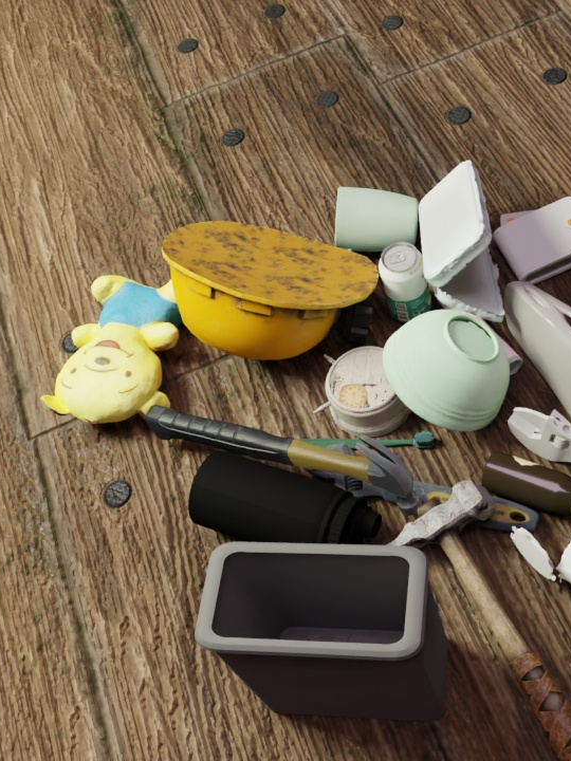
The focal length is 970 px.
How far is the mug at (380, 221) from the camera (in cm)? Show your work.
Endpoints: (334, 220), (418, 220)
Actual size ≈ 10.9 cm
Size in the image = 418 - 334 = 84 px
Depth = focal length * actual size / size in the image = 970 * 10.9 / 84 = 125.9 cm
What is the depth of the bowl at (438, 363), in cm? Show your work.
Endpoints: (383, 368), (509, 368)
Actual size ≈ 14.1 cm
Size in the image = 509 - 383 = 126 px
Depth = focal length * actual size / size in the image = 970 * 14.1 / 126 = 108.5 cm
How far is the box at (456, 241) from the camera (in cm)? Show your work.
Endpoints: (462, 161), (490, 322)
Actual size ≈ 19.7 cm
Size in the image = sqrt((490 - 462)^2 + (322 - 161)^2) = 163 px
Depth = focal length * actual size / size in the image = 970 * 19.7 / 163 = 117.2 cm
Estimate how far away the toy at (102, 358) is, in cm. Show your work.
Endpoints: (111, 274), (111, 423)
Actual size ≈ 18.5 cm
Size in the image = 423 - 274 = 149 px
Depth = focal length * actual size / size in the image = 970 * 18.5 / 149 = 120.4 cm
